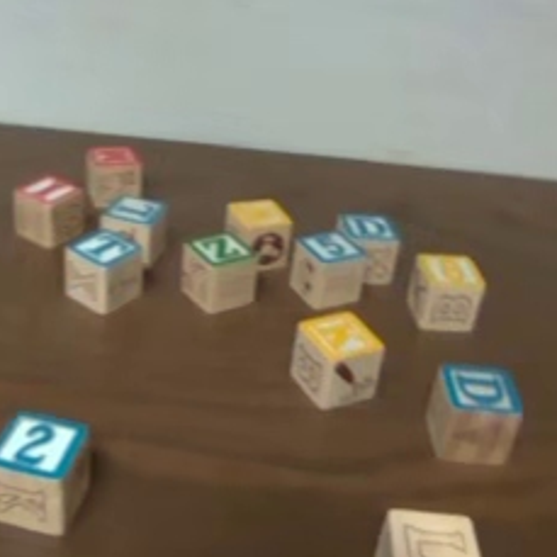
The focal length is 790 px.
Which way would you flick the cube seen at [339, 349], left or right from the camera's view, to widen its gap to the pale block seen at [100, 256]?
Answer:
right
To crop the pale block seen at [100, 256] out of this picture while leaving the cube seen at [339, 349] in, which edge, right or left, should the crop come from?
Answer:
left
